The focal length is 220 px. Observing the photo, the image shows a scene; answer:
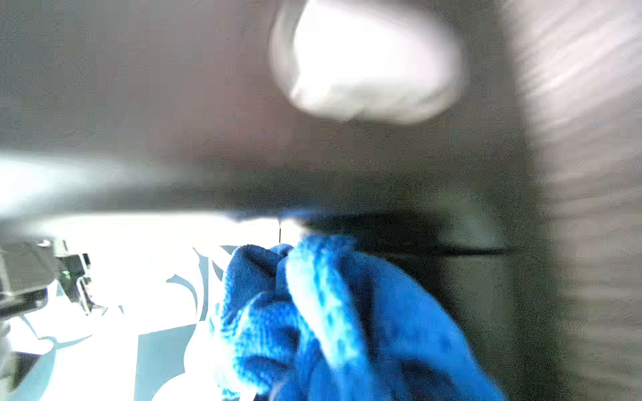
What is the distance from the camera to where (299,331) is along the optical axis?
6.3cm

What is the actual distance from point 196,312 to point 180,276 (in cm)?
10.7

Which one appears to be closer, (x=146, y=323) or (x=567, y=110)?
(x=567, y=110)

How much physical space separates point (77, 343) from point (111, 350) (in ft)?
0.24

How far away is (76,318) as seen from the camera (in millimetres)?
545

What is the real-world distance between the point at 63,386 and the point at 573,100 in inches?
33.56

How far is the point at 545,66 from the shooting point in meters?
0.04

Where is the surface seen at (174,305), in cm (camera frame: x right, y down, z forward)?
(-37.1, 26.6, 62.0)

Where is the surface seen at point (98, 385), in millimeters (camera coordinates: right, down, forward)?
(-488, 398, 521)

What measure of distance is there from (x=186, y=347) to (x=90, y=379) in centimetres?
19.8

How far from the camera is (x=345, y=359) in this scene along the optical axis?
5.0cm

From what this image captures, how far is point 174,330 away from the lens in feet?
1.98

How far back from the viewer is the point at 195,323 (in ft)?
2.04

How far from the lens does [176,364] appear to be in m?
0.58

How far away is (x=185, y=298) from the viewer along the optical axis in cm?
63.4

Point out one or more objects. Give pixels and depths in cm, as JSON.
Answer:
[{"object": "cloth", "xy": [313, 313], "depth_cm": 5.7}]
